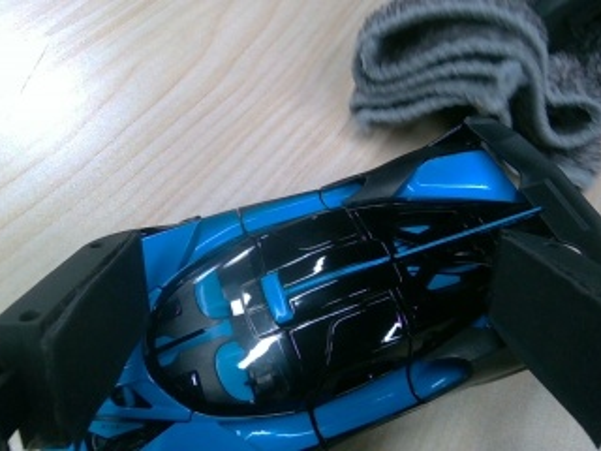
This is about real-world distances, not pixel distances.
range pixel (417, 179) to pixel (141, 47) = 5.4 inches
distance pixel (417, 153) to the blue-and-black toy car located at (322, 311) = 2.4 inches
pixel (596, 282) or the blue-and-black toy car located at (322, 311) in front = pixel (596, 282)
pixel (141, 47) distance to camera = 6.9 inches
